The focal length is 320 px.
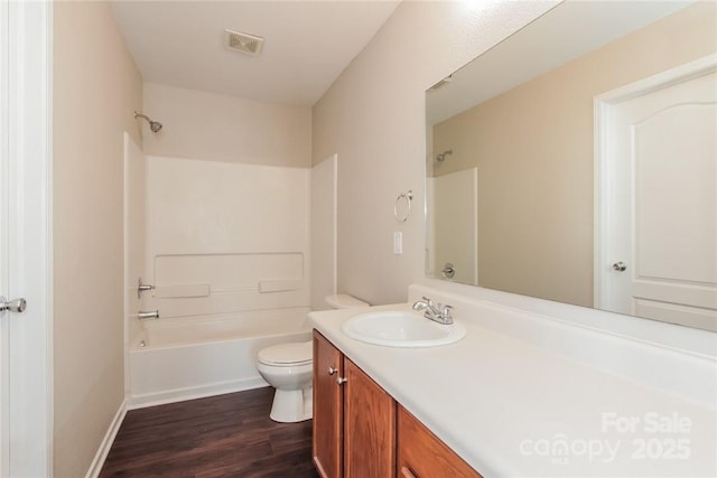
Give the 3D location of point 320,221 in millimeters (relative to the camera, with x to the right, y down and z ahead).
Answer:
(-351, -167, 2990)

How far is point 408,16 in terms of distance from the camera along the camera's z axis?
171 cm

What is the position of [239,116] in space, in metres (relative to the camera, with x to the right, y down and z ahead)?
(-1.12, -1.15, 3.01)

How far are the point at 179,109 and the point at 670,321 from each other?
3349mm

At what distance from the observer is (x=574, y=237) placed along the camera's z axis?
3.22 ft

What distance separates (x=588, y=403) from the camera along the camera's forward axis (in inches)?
26.8

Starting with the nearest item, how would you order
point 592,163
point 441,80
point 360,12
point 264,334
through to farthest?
point 592,163 → point 441,80 → point 360,12 → point 264,334

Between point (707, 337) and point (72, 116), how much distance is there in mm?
2161

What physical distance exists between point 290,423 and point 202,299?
1477mm

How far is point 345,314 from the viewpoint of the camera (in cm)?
145

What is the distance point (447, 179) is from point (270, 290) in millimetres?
2218

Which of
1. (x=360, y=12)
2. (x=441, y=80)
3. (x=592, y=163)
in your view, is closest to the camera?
(x=592, y=163)

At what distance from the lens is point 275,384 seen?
1969mm

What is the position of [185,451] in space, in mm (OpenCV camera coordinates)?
(-925, 1138, 1711)

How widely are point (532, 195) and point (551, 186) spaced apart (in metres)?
0.07

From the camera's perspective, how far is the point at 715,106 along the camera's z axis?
2.29ft

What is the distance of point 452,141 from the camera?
1450 millimetres

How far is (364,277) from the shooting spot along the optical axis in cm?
220

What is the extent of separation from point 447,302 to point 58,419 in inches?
61.9

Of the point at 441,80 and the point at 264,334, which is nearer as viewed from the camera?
the point at 441,80

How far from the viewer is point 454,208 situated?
1.45 m

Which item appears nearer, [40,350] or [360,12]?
[40,350]

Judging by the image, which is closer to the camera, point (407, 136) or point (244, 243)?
point (407, 136)
